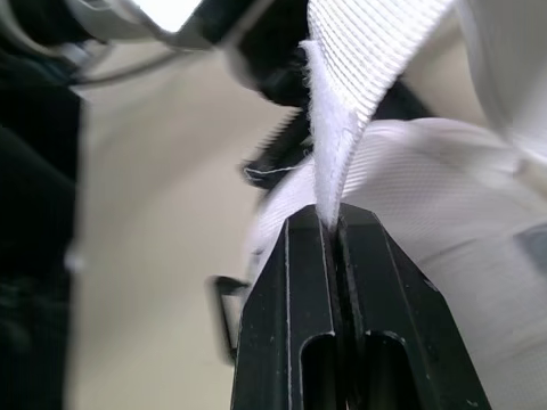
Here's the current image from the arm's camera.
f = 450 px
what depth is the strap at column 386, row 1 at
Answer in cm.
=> Estimated at 6.7 cm.
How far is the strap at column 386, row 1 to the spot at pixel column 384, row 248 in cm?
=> It's about 3.9 cm.
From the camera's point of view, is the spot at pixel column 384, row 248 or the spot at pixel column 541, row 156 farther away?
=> The spot at pixel column 541, row 156 is deeper.
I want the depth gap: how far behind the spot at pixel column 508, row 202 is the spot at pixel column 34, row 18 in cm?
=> Estimated 12.6 cm.
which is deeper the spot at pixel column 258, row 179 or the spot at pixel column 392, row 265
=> That's the spot at pixel column 258, row 179.
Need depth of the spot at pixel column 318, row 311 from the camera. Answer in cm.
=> Its depth is about 6.4 cm.
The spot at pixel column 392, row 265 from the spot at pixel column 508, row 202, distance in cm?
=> About 6.0 cm.
